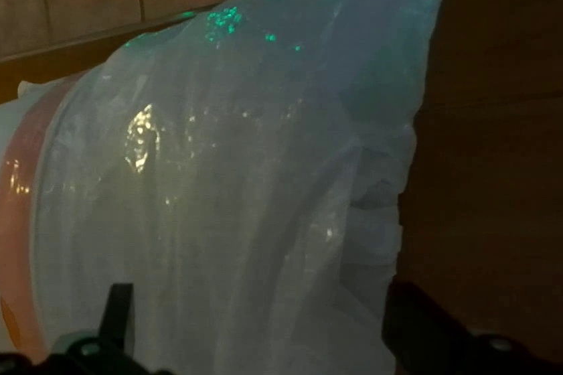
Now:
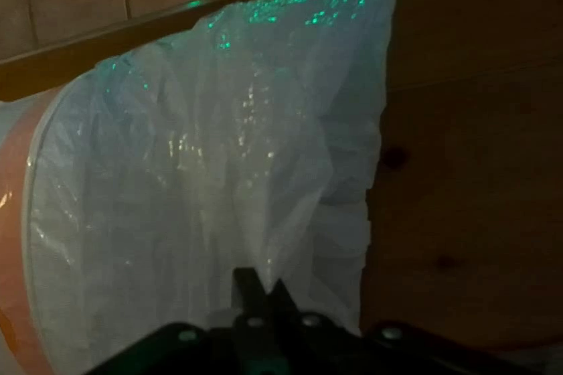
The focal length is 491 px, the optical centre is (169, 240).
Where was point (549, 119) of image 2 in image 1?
[500, 159]
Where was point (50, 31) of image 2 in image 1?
[63, 19]
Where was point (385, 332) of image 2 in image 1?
on the gripper
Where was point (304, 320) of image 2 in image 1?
on the gripper
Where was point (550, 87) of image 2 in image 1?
[502, 127]
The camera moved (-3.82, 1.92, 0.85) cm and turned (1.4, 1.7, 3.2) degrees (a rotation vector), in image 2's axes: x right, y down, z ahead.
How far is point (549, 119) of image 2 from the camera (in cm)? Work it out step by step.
In image 1: (500, 159)
Lens distortion: small
Corrected for the turn = (500, 159) rotated by (-1.4, -1.7, -3.2) degrees = (473, 155)
Disparity in x = 473 - 549 = -76 px
Pixels from centre = 473 - 169 = 304 px
Depth = (focal length × move right - pixels from centre × move ahead) / disparity = (491 × (-3.82) - 304 × 0.85) / (-76) = (-1875.62 - 258.4) / (-76) = -2134.02 / (-76) = 28.1 cm
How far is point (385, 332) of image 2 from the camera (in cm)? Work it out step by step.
In image 1: it moves with the camera, so can't triangulate
Depth ≈ 12.0 cm
